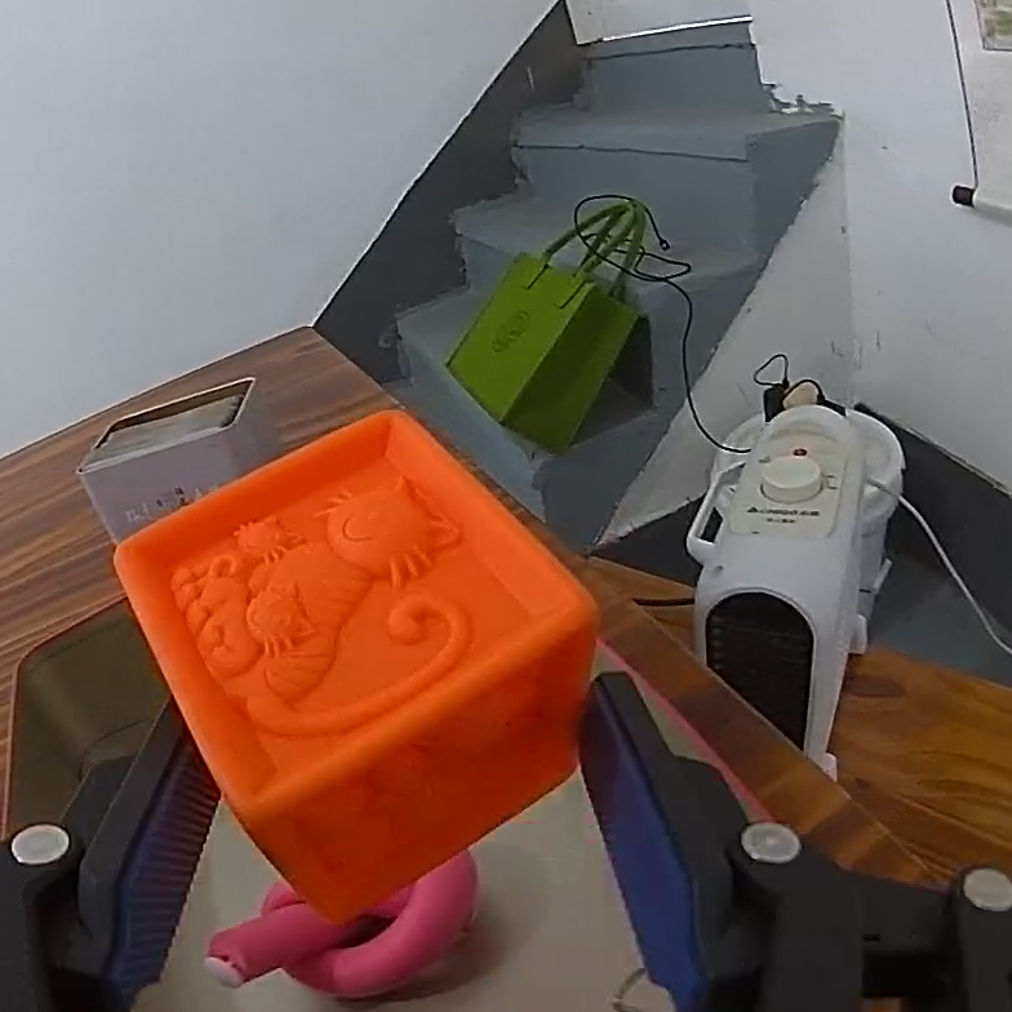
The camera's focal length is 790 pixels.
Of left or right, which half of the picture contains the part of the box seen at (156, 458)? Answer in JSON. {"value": "left"}
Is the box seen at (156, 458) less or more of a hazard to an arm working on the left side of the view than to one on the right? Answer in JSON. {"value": "more"}
